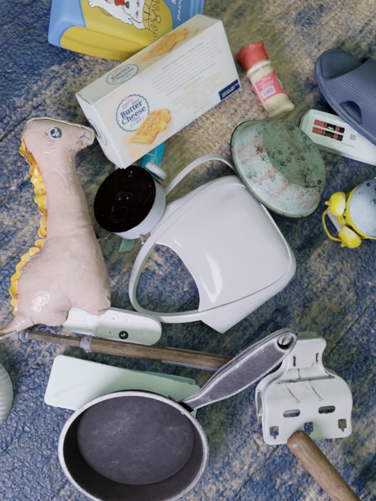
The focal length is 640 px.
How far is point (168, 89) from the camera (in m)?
0.810
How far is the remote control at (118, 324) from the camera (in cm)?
84.9
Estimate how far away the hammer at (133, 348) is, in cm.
82.0
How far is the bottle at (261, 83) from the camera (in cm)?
90.5
